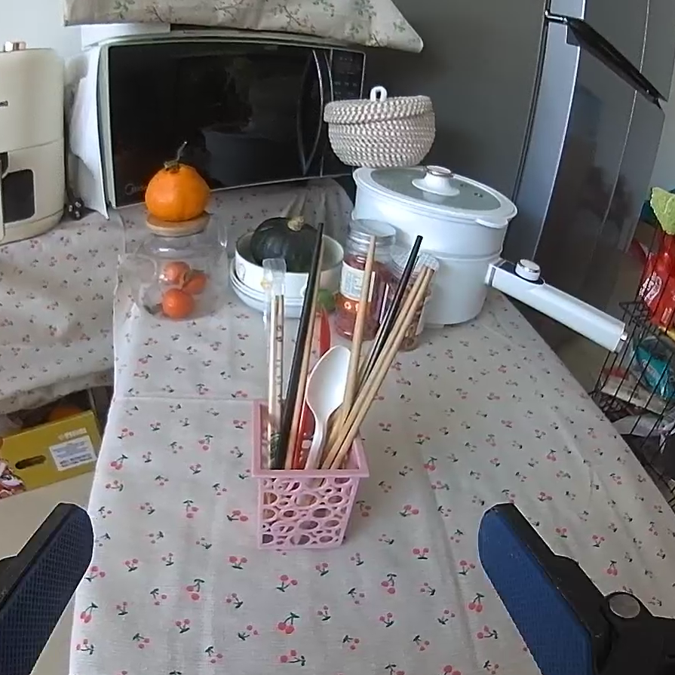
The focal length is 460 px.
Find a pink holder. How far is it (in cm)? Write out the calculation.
Pixel: (304, 510)
Edges: (252, 474), (365, 477)
Apparent span = √((365 - 252)² + (477 - 474)²) = 113 px
True span ≈ 7.8 cm
Distance = focal length · true span / apparent span = 460 · 7.8 / 113 = 31.8 cm
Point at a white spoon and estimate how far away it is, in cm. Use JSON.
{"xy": [325, 385], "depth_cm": 34.0}
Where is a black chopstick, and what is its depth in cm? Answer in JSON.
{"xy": [300, 347], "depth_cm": 33.9}
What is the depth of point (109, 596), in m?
0.31
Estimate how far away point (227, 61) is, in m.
0.56
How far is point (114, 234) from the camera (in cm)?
66.6
